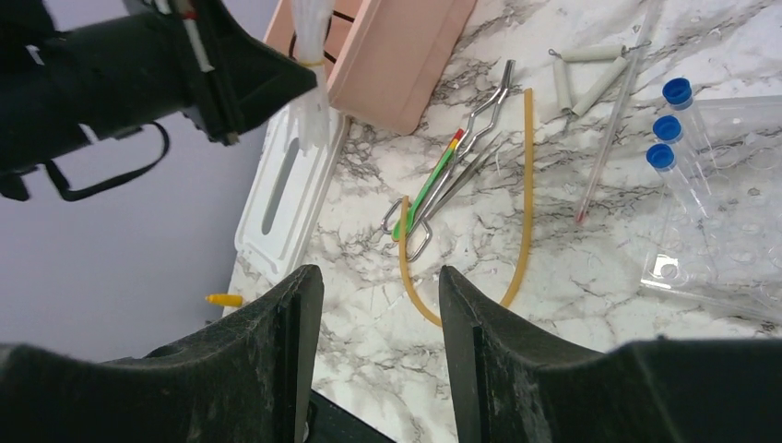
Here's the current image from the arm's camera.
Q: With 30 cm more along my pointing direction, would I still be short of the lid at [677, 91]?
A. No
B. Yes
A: A
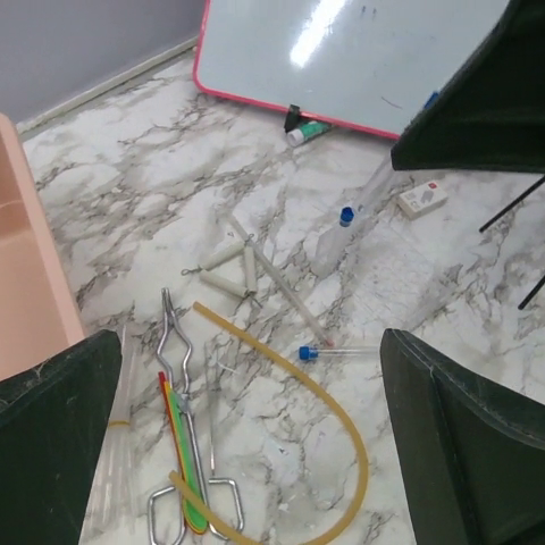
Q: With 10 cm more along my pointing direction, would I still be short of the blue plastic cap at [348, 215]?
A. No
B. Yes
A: B
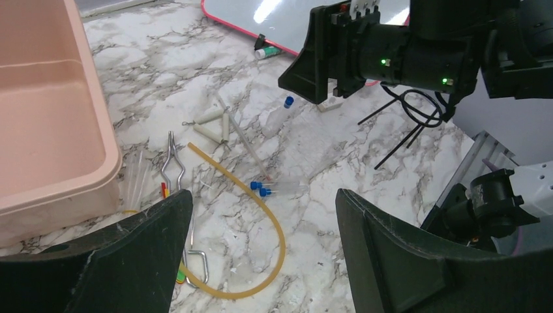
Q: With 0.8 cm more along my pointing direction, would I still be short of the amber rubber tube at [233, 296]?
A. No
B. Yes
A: B
